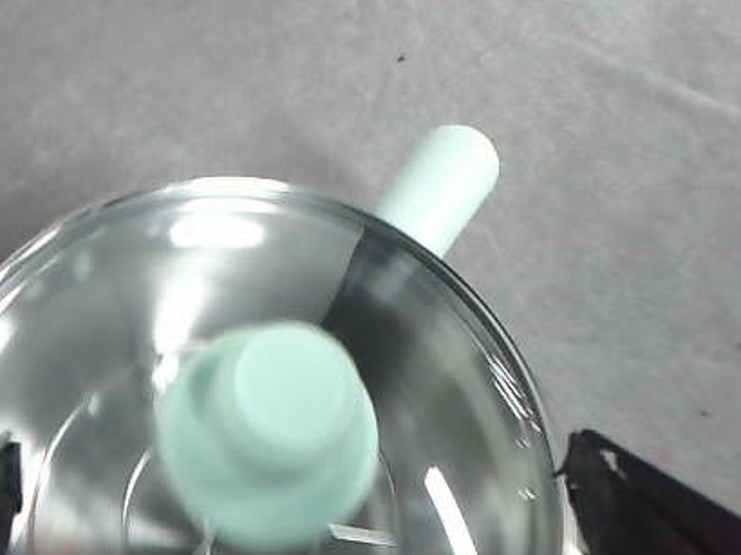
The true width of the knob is 4.7 cm.
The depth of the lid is 16.7 cm.
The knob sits 16.1 cm from the camera.
